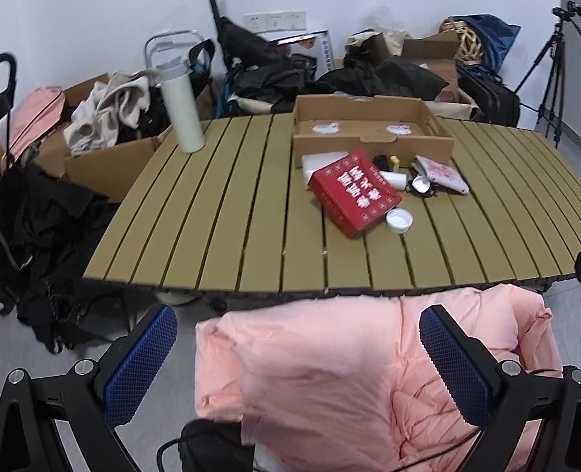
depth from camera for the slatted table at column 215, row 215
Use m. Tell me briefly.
Roughly 0.466 metres from the viewpoint.
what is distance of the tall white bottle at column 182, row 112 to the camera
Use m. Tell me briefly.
Maybe 0.542 metres.
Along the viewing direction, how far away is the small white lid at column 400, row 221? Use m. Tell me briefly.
0.414 metres, roughly.
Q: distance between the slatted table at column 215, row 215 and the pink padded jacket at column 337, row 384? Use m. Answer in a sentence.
I get 0.325 metres.
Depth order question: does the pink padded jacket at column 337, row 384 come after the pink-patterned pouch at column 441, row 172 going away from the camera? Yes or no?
No
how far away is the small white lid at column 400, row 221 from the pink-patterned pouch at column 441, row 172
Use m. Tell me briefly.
About 0.141 metres apart.
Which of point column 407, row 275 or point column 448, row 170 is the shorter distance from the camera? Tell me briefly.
Point column 407, row 275.
